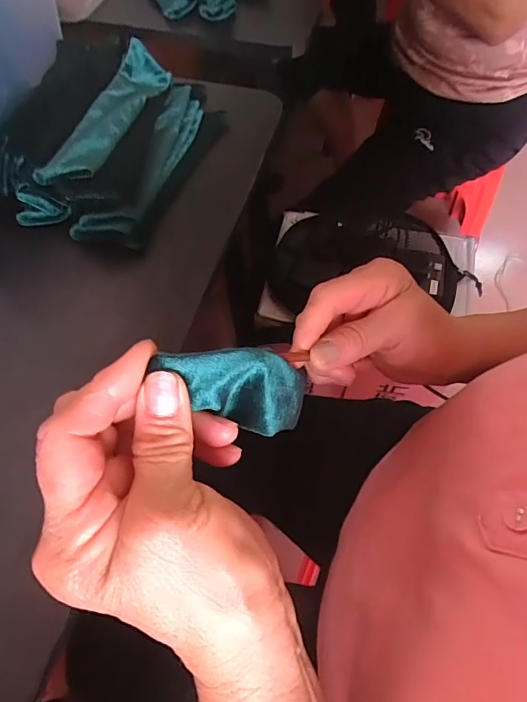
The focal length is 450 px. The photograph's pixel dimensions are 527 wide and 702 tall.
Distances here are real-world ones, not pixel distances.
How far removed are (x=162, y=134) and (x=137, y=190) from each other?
0.228ft

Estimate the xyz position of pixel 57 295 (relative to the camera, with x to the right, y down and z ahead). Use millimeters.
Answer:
(-201, -55, 439)

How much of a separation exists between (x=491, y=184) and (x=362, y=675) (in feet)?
3.111

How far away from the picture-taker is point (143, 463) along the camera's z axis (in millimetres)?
171

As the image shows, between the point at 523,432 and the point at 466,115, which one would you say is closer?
the point at 523,432

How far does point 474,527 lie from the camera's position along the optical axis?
21.9 cm

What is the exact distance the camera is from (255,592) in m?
0.167

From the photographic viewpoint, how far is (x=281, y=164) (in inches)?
53.94

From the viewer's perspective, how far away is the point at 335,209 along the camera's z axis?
89.9 cm

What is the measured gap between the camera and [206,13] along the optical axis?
0.531 metres

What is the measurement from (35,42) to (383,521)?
50.9 cm

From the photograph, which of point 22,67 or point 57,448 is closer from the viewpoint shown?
point 57,448

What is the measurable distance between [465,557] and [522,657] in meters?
0.050

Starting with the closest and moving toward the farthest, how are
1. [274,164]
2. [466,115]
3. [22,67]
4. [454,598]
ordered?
[454,598] < [22,67] < [466,115] < [274,164]

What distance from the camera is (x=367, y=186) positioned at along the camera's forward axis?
33.70 inches

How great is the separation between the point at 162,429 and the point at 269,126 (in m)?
0.372

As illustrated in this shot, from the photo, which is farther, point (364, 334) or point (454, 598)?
point (364, 334)

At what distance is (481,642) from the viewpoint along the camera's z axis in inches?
7.14

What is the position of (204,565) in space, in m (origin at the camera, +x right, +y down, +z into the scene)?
(-0.021, 0.075, 0.156)

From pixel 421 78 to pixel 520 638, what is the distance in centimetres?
82.7

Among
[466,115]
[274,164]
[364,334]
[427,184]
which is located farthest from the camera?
[274,164]

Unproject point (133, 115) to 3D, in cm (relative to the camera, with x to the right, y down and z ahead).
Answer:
(-11.4, -20.6, 39.2)

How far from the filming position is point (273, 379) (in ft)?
0.769
